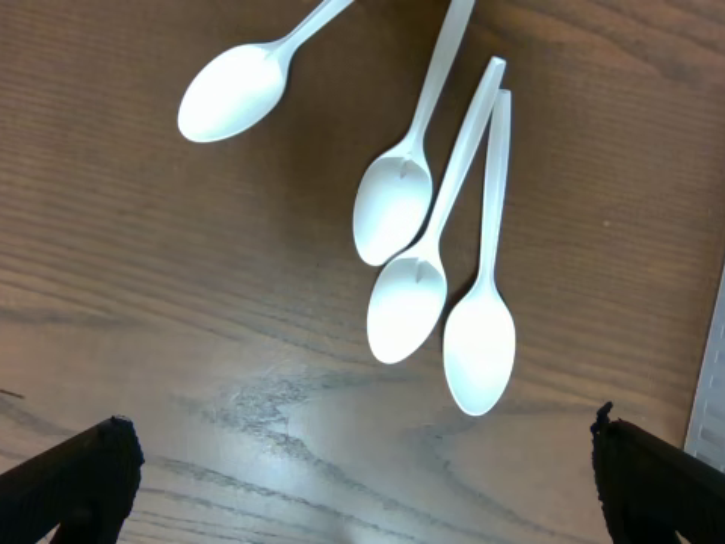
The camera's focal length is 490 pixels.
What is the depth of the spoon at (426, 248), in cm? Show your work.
Real size ≈ 17.0 cm
Edge pixels: (382, 361), (502, 61)
Size in pixels = √((502 − 382)² + (361 − 61)²) = 323 px
Distance = focal length × real size / size in pixels = 490 × 17.0 / 323 = 25.8 cm
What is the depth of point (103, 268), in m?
0.254
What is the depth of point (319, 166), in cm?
25.7
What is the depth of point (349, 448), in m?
0.264
